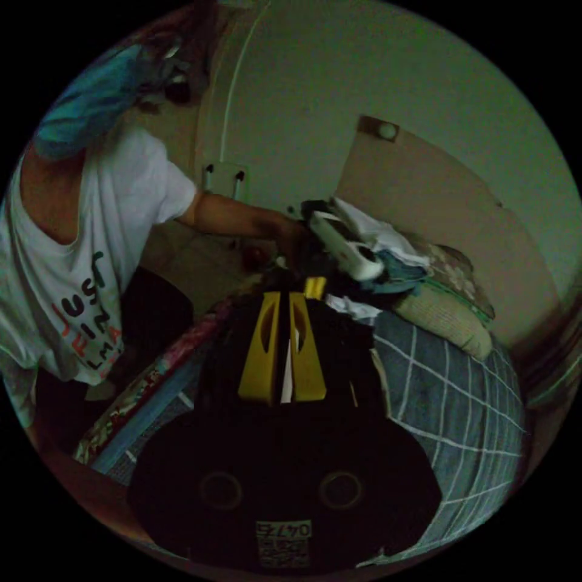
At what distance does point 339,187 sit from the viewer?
0.778m

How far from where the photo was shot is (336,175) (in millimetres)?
752

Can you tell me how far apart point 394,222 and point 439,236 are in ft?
0.825

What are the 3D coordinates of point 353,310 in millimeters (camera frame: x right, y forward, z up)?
(164, 444, -41)

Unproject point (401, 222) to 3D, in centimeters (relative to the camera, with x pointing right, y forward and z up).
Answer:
(55.7, 73.3, 37.3)

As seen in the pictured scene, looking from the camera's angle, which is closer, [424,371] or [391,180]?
[424,371]

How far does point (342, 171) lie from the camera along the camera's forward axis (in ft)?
2.370

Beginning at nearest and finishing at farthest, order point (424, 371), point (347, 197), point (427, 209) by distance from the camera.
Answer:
point (424, 371) < point (427, 209) < point (347, 197)

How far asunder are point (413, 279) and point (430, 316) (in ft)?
0.713

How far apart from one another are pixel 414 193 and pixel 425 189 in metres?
0.056

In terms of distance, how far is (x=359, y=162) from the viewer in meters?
0.640

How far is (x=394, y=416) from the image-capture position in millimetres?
364

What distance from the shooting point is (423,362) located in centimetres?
48.8

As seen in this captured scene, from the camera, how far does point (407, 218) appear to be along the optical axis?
700mm

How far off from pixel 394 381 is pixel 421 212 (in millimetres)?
767

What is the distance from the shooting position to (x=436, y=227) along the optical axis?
25.10 inches

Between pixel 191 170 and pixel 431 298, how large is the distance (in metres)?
1.623

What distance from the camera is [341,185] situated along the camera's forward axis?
0.768 m

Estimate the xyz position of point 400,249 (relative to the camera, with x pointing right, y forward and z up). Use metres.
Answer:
(0.264, 0.364, 0.112)

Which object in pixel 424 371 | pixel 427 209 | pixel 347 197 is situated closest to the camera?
pixel 424 371

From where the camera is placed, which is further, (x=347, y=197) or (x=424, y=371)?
(x=347, y=197)

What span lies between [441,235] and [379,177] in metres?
0.430
